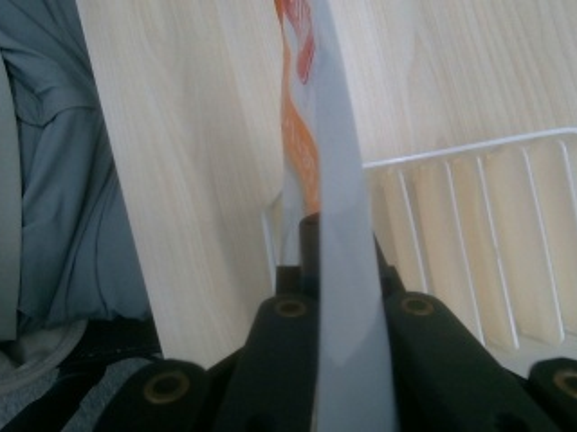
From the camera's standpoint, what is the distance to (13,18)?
36.7 centimetres

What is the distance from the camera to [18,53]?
0.35 meters

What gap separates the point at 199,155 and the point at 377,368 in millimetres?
268

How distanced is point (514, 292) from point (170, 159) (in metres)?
0.26

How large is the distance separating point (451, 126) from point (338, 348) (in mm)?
278

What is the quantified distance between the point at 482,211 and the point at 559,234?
0.05 metres

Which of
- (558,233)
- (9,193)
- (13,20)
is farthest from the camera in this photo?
(13,20)

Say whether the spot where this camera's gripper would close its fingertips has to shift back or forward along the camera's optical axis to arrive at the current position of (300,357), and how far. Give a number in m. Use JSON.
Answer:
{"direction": "back", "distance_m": 0.049}

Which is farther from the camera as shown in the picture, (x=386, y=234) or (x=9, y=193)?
(x=9, y=193)

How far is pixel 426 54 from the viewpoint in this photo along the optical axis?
30.8 cm

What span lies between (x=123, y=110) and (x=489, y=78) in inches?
11.52

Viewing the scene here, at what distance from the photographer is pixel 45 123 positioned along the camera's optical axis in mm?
361

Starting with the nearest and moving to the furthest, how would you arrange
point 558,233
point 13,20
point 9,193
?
point 558,233, point 9,193, point 13,20

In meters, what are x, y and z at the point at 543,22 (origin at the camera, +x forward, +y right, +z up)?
(0.306, 0.203, 0.154)

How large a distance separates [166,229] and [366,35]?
0.22 m

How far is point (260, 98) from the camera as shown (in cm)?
31.1

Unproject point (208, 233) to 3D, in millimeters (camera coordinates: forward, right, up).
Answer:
(310, -63, -14)

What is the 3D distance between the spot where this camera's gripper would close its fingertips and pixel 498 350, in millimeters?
182

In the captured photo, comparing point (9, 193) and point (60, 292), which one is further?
point (60, 292)

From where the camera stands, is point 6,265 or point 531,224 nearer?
point 531,224

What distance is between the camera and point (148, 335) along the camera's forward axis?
0.46 meters

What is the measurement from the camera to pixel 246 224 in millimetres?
309

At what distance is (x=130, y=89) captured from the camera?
0.32 meters

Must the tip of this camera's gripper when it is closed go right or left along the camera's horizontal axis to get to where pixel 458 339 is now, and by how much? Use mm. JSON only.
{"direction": "right", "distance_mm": 18}

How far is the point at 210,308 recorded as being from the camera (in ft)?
1.01

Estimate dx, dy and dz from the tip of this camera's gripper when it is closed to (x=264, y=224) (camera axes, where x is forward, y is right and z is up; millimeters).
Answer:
(196, -30, 2)

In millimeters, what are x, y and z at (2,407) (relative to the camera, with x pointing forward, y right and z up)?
(896, -653, -439)
